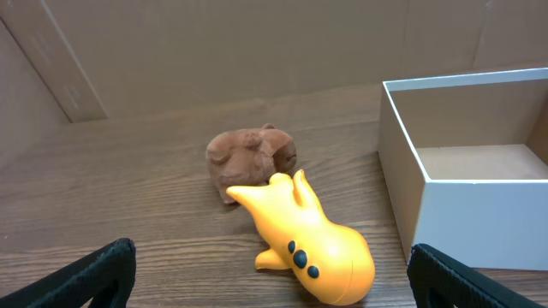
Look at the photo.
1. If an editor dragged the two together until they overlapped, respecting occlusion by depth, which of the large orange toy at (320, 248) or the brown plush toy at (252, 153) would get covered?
the brown plush toy
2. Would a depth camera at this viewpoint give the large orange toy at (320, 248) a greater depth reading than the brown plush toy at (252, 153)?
no
